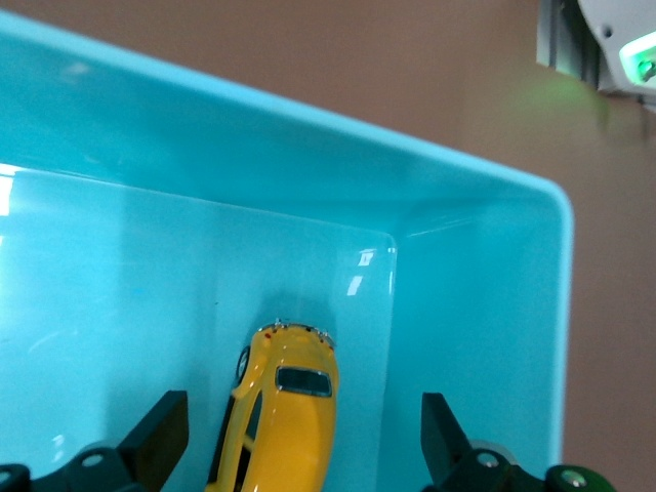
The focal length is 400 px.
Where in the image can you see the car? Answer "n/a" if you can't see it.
(287, 411)

